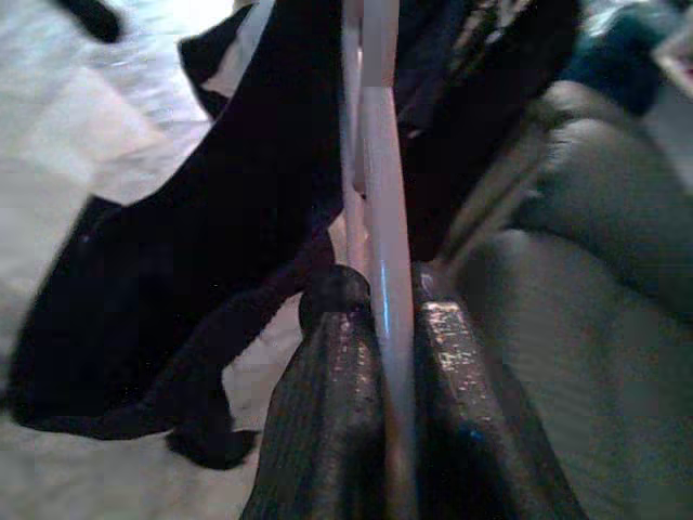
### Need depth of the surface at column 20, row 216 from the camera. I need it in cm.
83.0

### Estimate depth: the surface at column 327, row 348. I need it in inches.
2.5

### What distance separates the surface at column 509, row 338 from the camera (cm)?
58.0

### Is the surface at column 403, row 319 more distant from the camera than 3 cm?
yes

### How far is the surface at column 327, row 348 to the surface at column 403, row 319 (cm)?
1.3

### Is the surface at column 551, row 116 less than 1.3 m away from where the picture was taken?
yes

